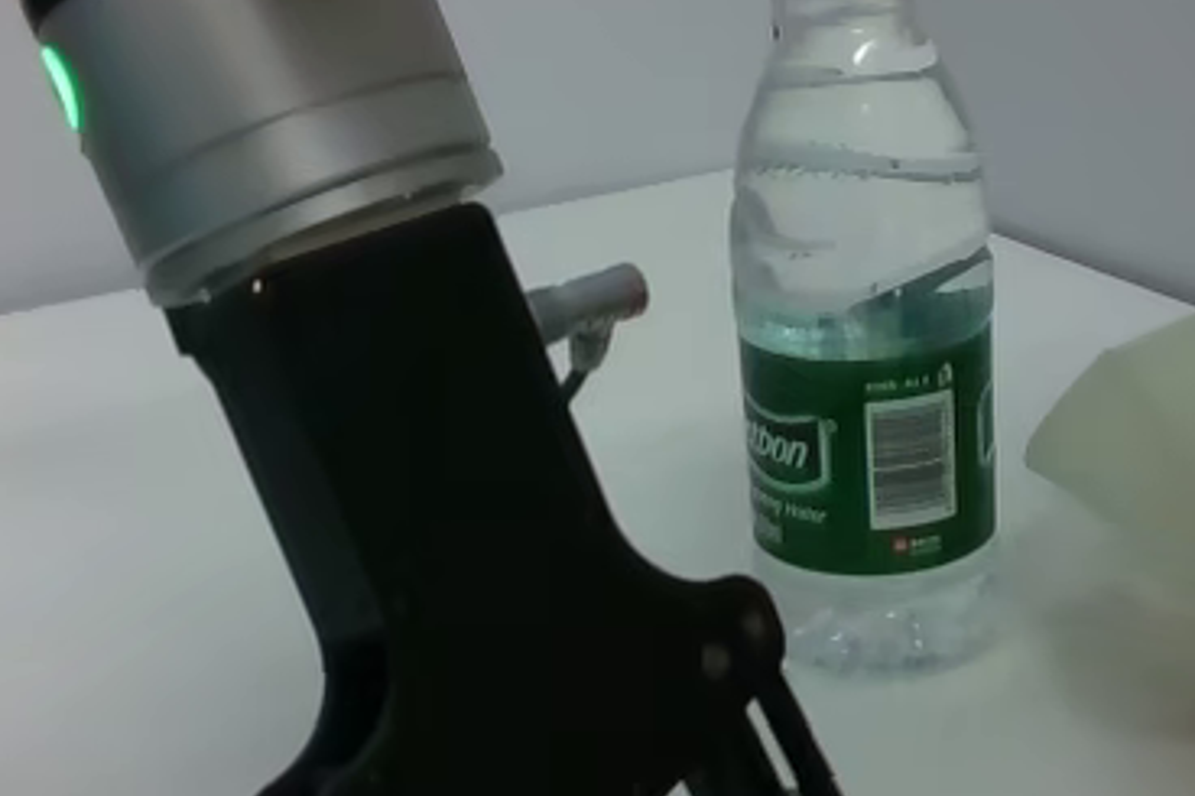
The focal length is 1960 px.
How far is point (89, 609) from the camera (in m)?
0.540
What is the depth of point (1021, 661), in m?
0.470
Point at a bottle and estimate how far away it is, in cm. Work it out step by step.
Position in the image: (862, 203)
Endpoints: (734, 292), (993, 272)
Size in the image = √((993 − 734)² + (292 − 272)²) = 260 px
Actual size ≈ 5.8 cm
Depth = focal length × actual size ÷ size in the image = 1960 × 5.8 ÷ 260 = 43.7 cm
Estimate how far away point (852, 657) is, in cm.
46.3
